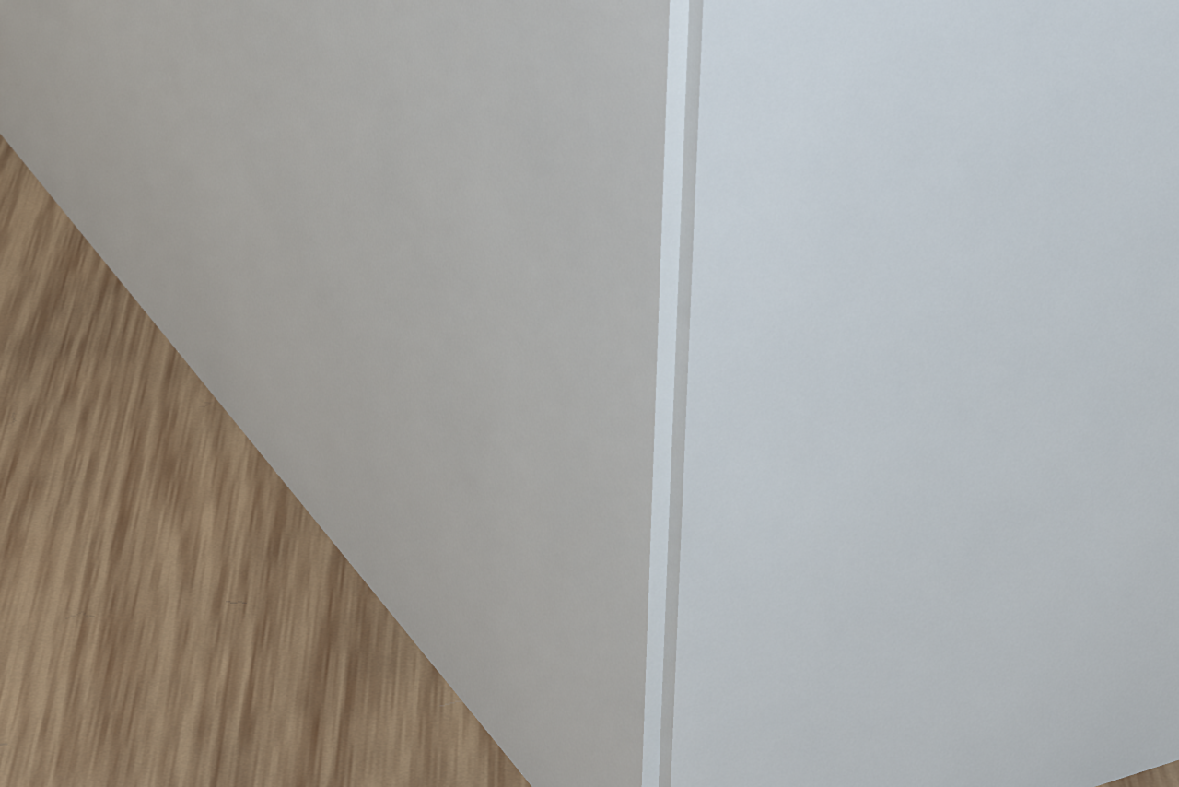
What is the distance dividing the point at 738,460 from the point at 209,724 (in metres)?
0.151

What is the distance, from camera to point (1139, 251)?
566 mm

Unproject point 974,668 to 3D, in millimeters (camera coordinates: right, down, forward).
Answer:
(73, 52, 596)

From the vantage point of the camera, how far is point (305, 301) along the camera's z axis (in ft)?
2.239

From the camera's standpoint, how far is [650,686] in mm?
565

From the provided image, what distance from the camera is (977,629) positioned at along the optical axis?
1.940 ft

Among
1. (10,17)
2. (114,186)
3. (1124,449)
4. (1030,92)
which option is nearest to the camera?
(1030,92)

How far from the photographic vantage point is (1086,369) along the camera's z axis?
1.880 feet

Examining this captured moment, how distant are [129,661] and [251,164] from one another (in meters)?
0.114

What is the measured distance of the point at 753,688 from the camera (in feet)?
1.873

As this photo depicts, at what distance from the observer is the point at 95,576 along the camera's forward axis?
2.251 feet

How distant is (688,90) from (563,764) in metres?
0.157

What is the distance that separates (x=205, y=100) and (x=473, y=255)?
5.62 inches

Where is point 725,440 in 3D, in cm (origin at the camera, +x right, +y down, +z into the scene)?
(2.3, 0.8, 54.0)

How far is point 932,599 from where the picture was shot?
0.582 metres

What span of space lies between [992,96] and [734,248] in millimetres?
52

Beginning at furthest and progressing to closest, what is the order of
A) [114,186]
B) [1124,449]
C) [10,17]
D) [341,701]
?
1. [10,17]
2. [114,186]
3. [341,701]
4. [1124,449]

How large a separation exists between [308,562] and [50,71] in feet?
0.632

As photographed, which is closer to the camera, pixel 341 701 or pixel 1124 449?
pixel 1124 449

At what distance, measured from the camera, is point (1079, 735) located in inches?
24.36

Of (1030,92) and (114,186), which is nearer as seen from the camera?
(1030,92)

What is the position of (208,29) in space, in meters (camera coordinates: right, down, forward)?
(-0.085, -0.081, 0.701)
